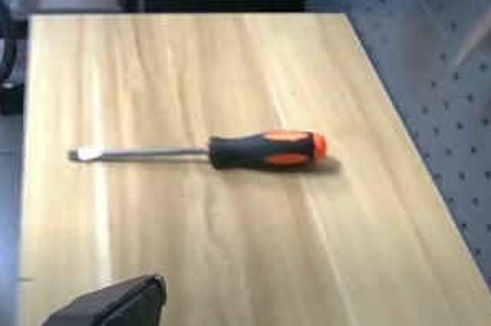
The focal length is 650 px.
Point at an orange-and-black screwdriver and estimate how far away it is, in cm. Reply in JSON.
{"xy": [274, 150], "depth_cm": 48.2}
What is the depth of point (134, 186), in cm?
46.6
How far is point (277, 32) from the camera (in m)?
0.623
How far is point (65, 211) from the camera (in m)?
0.440
